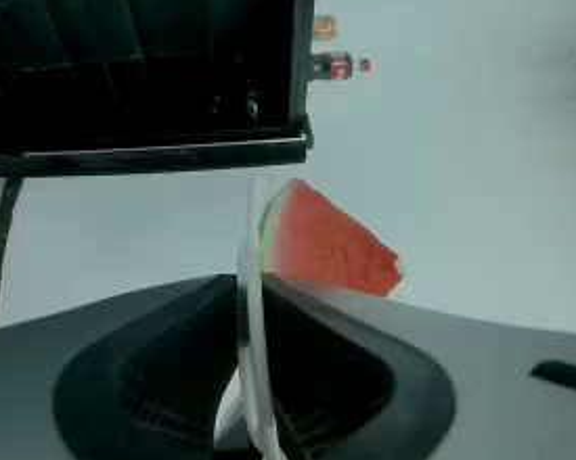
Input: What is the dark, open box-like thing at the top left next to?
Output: A small bottle
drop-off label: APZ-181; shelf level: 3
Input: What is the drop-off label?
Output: APZ-181
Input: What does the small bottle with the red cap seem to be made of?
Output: It seems to be made of plastic.
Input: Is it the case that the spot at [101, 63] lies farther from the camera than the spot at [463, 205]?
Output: no
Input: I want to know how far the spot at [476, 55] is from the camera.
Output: ~94.1 centimetres
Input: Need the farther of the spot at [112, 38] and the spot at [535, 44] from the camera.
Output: the spot at [535, 44]
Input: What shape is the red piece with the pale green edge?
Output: It is roughly a triangular wedge.
